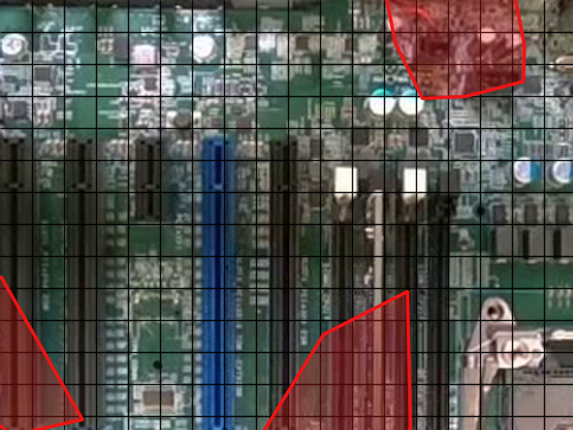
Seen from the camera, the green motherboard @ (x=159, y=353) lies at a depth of 23.9 cm.
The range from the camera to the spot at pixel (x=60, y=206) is 24.2 cm.
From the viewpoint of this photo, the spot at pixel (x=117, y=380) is 23.8 cm away.
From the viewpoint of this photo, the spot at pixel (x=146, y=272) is 24.1 cm away.
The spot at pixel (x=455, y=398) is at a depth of 23.8 cm.
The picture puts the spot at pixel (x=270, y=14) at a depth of 24.7 cm.
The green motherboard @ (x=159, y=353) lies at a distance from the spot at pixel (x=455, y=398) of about 9.5 cm.
